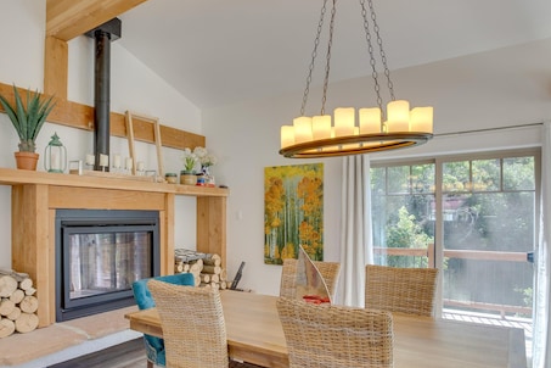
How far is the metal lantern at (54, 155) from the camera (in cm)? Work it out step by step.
Opposite edges: (54, 132), (54, 173)
Physical size ≈ 35.7 cm
Size in the image = 173 - 132 = 41 px
Focal length ≈ 380 px
Distance from the camera = focal length · physical size / size in the image = 380 · 35.7 / 41 = 330.9 cm
